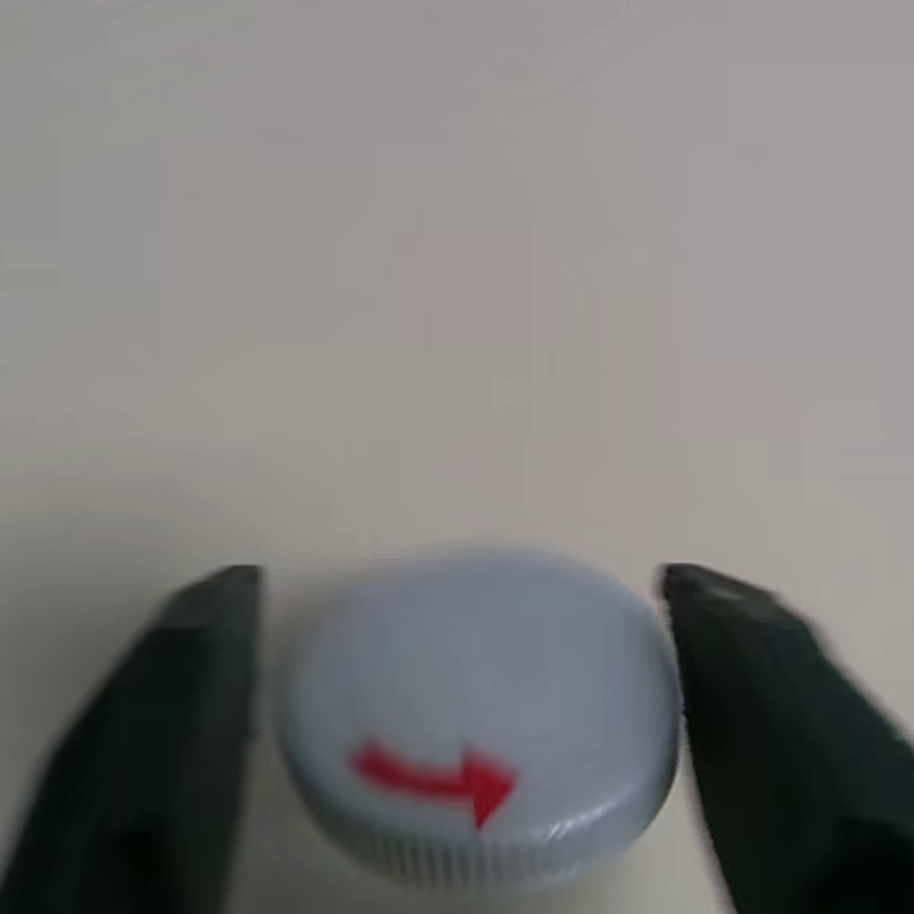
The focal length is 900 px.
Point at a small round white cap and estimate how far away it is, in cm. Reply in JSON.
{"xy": [482, 716], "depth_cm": 9.8}
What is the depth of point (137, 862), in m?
0.07
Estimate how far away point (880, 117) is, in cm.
24.5
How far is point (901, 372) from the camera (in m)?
0.20
